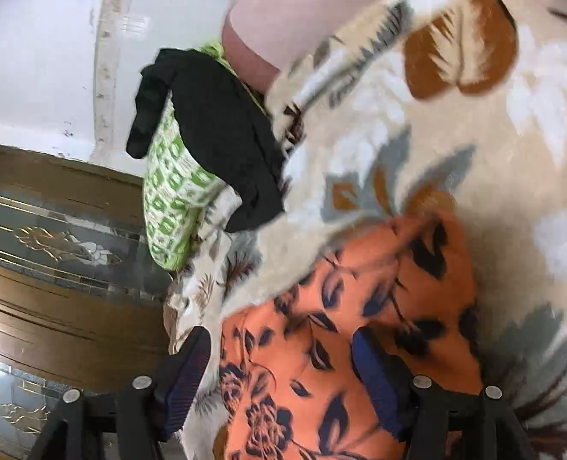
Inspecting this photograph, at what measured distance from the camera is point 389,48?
204 millimetres

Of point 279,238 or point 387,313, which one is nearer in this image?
point 387,313

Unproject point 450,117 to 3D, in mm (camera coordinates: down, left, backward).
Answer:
(-88, -125, -155)

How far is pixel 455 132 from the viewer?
15.0 cm

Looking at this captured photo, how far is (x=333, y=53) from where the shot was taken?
0.28 meters

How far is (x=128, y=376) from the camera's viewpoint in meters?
0.82

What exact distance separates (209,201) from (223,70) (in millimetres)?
270

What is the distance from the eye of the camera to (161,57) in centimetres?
46.4

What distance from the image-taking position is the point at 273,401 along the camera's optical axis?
6.19 inches

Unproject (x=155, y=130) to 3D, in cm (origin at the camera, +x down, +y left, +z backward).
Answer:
(-22.6, 27.7, -49.7)

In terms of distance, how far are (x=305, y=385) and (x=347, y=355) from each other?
0.04m

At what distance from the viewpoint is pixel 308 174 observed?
30.5cm

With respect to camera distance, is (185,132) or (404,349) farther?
(185,132)

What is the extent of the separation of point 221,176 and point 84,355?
0.98 meters

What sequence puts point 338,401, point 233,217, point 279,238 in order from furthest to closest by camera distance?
point 233,217 > point 279,238 > point 338,401

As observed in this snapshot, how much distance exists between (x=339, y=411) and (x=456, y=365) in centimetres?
6.5

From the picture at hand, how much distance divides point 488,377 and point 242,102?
0.45 metres

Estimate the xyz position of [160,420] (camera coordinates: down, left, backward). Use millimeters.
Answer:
(54, 36, -55)

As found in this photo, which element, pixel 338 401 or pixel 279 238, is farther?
pixel 279 238

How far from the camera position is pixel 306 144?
1.053ft

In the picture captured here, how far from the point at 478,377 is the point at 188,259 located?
663 mm

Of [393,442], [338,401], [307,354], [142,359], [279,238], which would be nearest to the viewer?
[393,442]

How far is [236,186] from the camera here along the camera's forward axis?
0.40 metres
